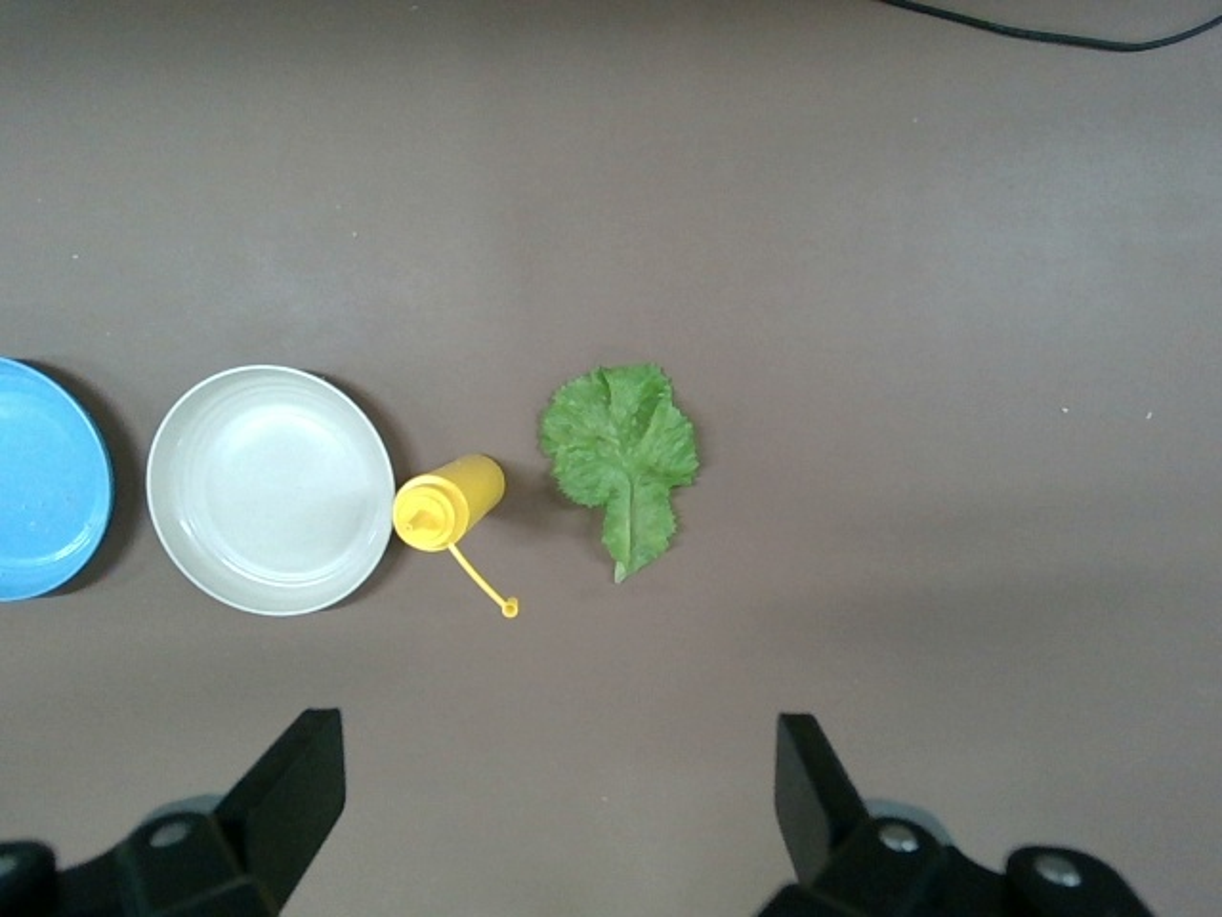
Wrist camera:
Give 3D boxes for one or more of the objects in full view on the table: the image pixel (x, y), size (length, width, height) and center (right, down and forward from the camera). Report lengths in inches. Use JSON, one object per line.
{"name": "yellow squeeze bottle", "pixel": [432, 511], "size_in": [3.9, 1.8, 6.0], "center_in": [-3.3, 1.6, 20.5]}
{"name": "green leaf", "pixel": [617, 442], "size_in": [5.9, 4.3, 0.9], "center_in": [0.6, 0.1, 22.7]}
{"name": "white plate", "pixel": [270, 488], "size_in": [7.7, 7.4, 0.9], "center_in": [-10.6, 1.1, 23.3]}

